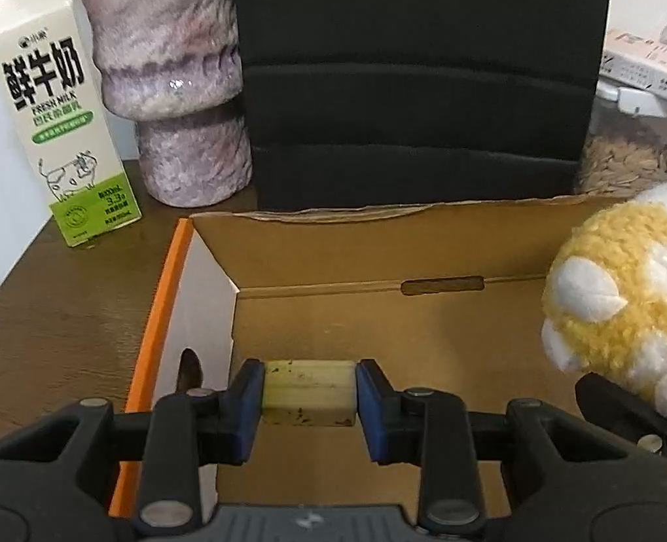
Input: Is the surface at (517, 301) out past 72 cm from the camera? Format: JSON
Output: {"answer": false}
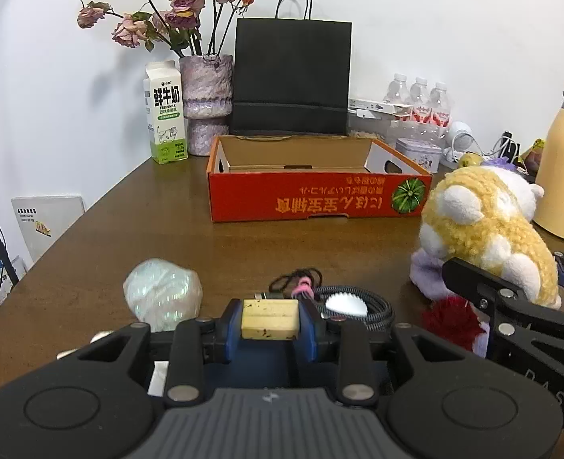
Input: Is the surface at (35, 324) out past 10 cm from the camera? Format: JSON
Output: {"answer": true}
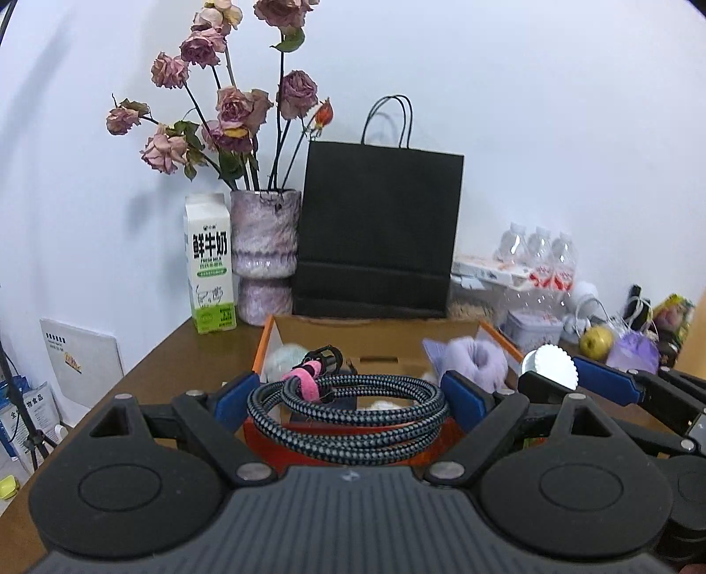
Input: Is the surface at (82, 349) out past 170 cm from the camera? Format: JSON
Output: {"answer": false}
